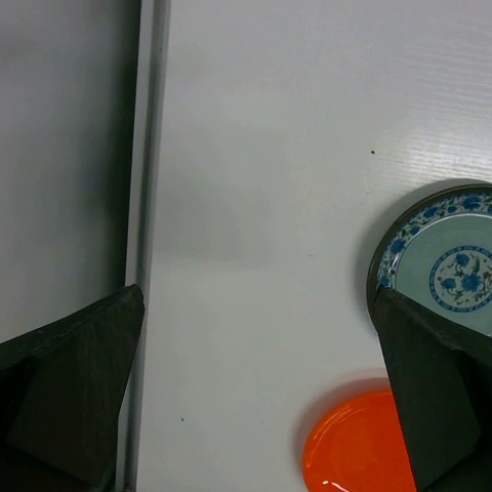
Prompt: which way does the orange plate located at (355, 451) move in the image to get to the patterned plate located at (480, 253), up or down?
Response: Up.

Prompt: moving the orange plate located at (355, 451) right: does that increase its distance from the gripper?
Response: Yes.

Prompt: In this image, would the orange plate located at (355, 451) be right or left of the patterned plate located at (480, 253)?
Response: Left.

